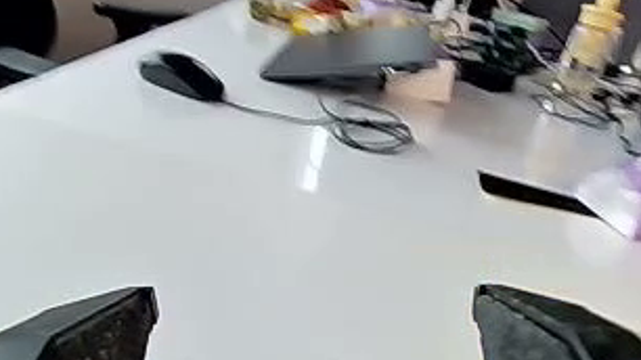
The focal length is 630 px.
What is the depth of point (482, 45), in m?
1.279
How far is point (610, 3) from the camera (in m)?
1.133
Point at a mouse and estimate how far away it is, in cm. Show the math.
Pixel: (172, 72)
Opposite edges: (142, 60), (224, 87)
Span in pixels = √((224 - 142)² + (87 - 60)²) = 86 px
True span ≈ 9.4 cm
Distance from the camera = focal length · true span / span in pixels = 630 · 9.4 / 86 = 68.9 cm
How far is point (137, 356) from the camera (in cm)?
9.6
